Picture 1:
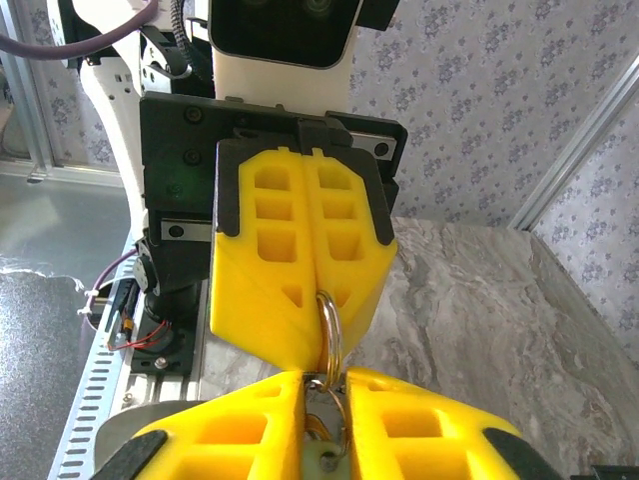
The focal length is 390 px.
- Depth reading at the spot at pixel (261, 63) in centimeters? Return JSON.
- {"estimate_cm": 13.6}
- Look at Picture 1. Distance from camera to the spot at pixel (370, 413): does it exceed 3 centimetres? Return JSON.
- {"estimate": true}
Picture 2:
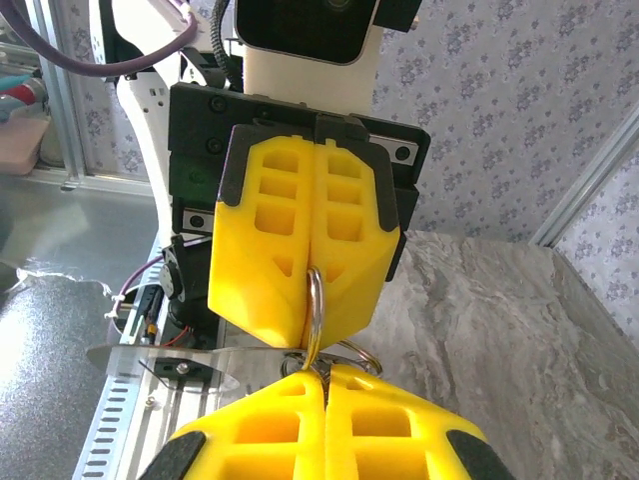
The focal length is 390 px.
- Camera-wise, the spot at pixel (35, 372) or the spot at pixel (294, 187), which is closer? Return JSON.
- {"estimate": "spot at pixel (294, 187)"}
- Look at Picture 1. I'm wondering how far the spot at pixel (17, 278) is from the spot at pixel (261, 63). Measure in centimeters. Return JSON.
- {"estimate_cm": 54.1}
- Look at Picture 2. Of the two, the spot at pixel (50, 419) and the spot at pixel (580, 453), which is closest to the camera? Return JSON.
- {"estimate": "spot at pixel (50, 419)"}
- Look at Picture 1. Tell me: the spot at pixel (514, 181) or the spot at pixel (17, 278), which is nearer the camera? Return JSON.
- {"estimate": "spot at pixel (17, 278)"}
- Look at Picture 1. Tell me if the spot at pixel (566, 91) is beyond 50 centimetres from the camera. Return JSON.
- {"estimate": true}
